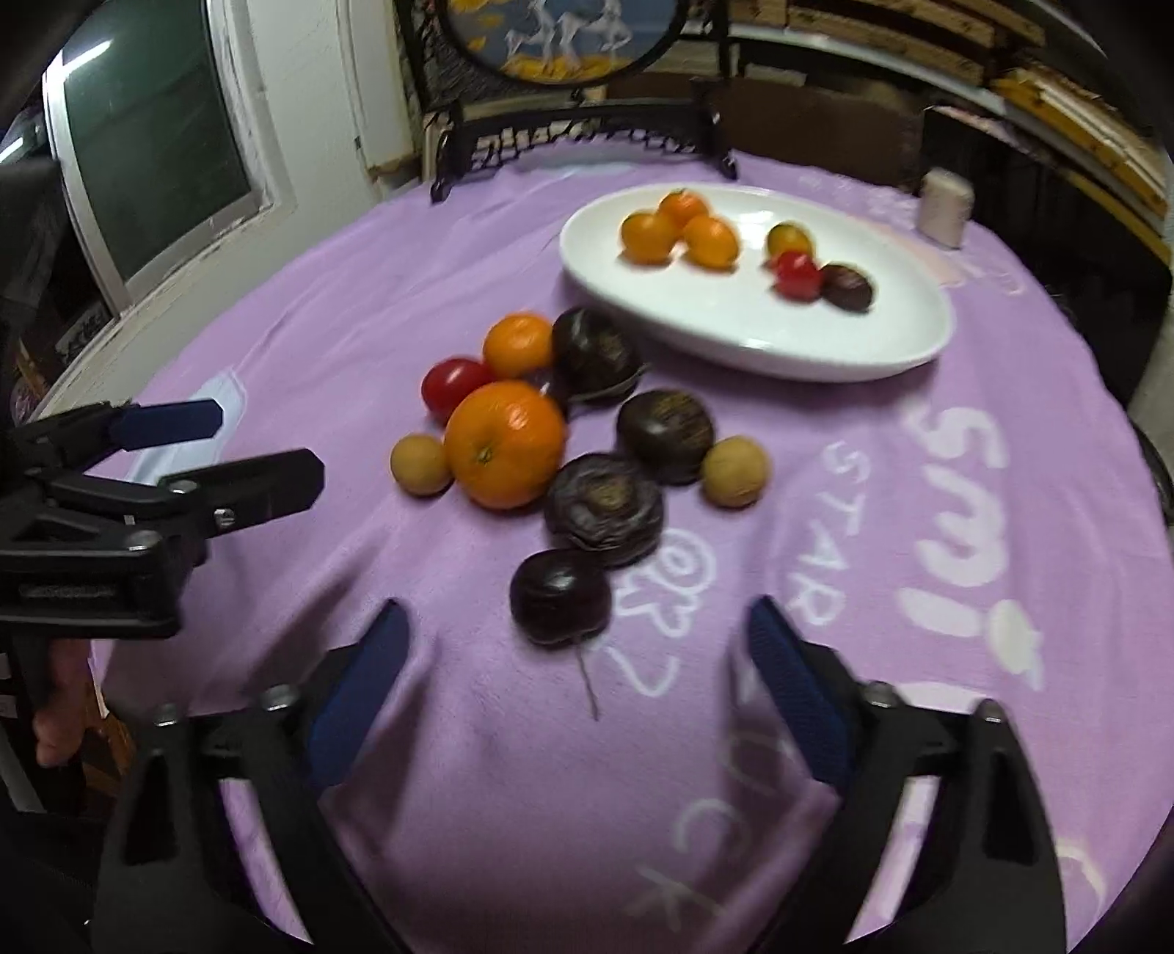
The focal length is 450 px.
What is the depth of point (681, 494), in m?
0.170
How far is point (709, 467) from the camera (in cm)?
15.8
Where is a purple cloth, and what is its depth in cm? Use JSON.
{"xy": [955, 521], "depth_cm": 14.5}
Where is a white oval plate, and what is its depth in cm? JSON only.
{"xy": [727, 319], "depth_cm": 23.1}
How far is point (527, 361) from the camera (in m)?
0.196
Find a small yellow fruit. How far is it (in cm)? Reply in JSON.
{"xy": [422, 472], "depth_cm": 16.7}
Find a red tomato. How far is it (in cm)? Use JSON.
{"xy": [454, 379], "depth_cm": 19.1}
